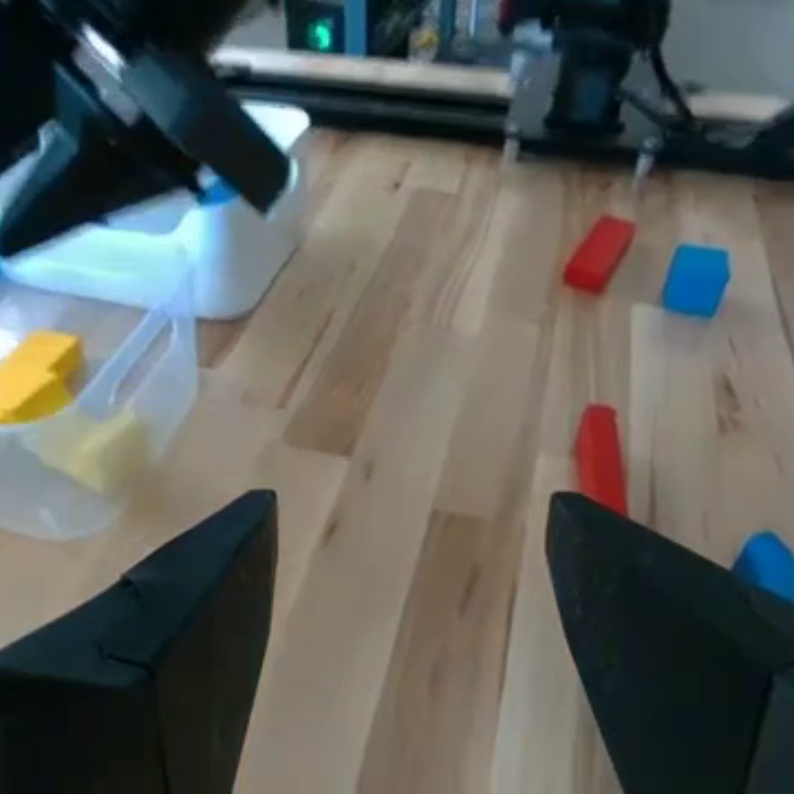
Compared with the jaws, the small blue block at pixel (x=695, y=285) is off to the right.
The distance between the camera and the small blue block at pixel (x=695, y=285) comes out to 0.427 m.
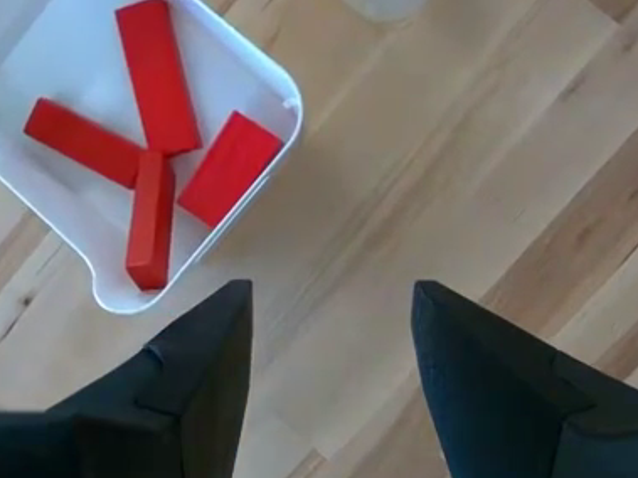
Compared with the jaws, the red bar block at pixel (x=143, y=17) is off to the left.
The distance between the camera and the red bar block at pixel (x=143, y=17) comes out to 0.316 m.
